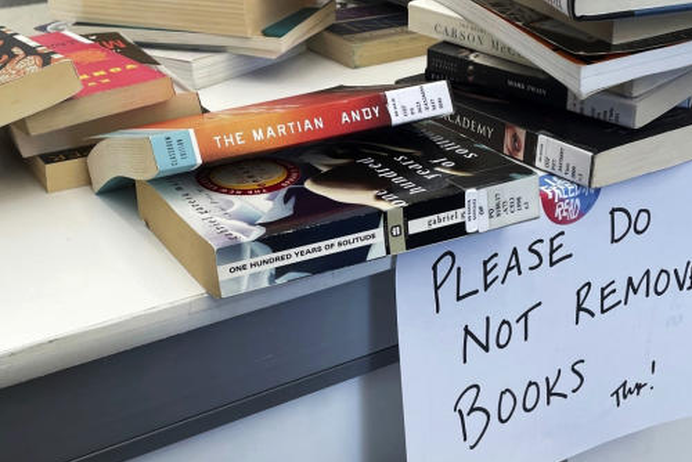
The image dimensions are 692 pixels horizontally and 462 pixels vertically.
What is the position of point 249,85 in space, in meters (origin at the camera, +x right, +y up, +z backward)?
(-0.09, 0.14, -0.92)

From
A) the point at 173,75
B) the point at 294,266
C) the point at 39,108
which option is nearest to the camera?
the point at 294,266

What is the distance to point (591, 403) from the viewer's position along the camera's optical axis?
82 centimetres

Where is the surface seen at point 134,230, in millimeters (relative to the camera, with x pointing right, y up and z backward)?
(-148, 1, -652)

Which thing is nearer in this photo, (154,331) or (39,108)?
(154,331)

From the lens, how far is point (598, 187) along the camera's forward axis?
703 millimetres

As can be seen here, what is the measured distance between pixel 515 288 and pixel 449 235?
0.14 metres

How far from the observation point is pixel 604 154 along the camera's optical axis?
2.22 ft

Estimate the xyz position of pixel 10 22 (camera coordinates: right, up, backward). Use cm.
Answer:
(-128, 79, -350)

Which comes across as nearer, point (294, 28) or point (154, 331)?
point (154, 331)

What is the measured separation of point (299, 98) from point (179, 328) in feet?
0.62

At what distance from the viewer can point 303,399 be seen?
70 centimetres

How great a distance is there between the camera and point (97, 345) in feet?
1.80

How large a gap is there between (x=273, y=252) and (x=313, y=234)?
3cm

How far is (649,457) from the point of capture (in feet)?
3.06

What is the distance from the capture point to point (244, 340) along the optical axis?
25.1 inches

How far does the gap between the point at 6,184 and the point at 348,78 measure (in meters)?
0.37

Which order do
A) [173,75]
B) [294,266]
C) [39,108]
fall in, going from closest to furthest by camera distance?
[294,266], [39,108], [173,75]

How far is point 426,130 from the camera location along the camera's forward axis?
714mm

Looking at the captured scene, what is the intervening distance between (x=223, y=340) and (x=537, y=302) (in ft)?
0.85

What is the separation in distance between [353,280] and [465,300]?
9 cm

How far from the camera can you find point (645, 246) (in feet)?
2.60

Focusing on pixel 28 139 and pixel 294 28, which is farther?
pixel 294 28
